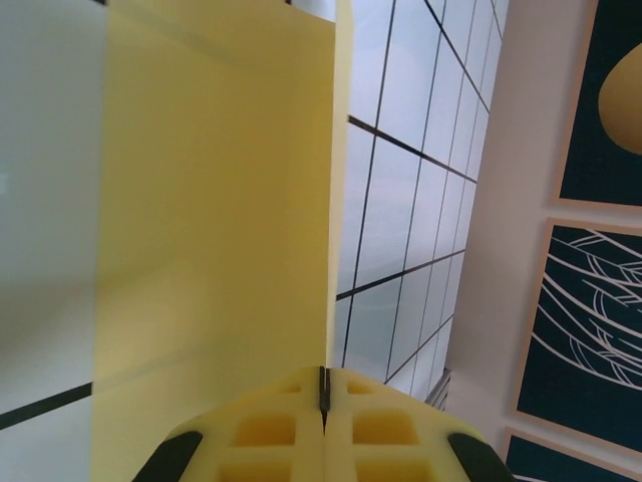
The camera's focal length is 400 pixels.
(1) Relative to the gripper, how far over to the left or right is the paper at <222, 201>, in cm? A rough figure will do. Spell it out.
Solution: left four centimetres
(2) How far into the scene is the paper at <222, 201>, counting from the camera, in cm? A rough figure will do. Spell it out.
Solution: fourteen centimetres
